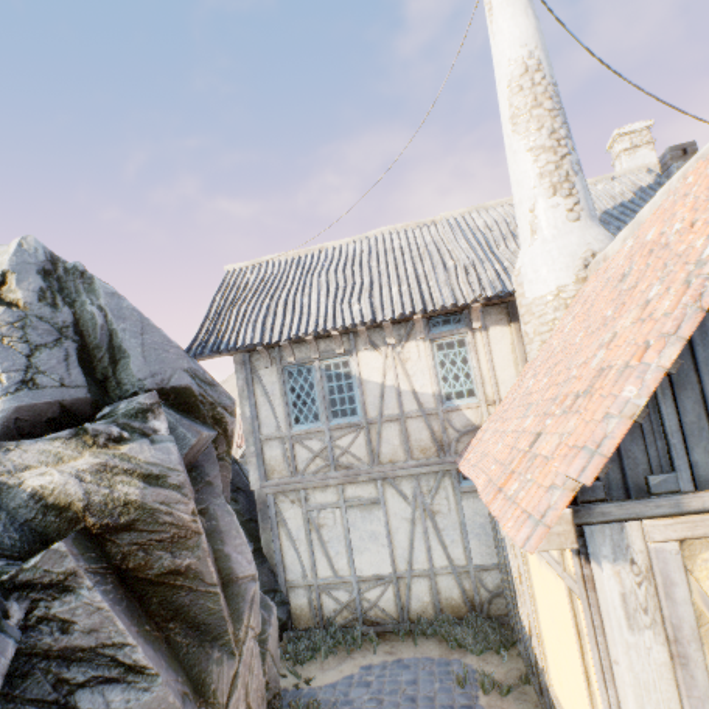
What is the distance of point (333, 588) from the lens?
943cm

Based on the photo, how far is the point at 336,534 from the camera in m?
9.58

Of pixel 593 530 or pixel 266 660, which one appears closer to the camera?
pixel 593 530

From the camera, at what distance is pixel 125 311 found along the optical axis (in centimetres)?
686

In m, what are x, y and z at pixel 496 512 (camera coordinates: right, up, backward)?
(1.08, -1.23, -3.88)

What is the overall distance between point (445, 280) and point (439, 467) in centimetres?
363

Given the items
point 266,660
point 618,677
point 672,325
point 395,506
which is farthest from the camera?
point 395,506

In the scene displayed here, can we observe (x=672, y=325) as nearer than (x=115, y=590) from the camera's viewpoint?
Yes

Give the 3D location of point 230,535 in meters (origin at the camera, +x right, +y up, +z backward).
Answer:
(-1.66, -2.42, -6.36)

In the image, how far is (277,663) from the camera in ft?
22.9

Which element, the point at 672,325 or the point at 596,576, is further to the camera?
the point at 596,576

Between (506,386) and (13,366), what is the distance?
790cm

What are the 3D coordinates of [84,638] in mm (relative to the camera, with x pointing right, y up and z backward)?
(-2452, -2578, -4162)

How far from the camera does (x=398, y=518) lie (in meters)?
9.47

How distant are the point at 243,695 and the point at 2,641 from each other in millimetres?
2796

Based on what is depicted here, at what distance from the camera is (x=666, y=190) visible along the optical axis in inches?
223

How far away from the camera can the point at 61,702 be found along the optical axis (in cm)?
409

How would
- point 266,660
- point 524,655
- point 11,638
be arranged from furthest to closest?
point 524,655 > point 266,660 > point 11,638

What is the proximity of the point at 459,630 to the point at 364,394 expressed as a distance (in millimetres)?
4498

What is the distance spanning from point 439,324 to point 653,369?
708 centimetres

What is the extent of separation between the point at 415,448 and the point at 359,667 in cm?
388

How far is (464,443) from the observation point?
9.50 m

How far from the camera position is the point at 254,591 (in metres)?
6.06
